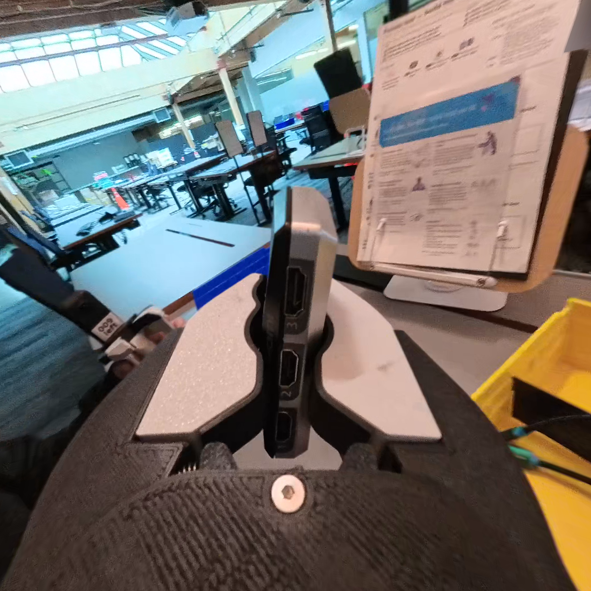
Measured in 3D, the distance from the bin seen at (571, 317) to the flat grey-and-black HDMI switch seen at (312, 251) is 475 millimetres.
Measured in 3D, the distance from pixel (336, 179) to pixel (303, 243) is 2857 millimetres.
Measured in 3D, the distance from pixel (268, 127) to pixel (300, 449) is 4528 millimetres.
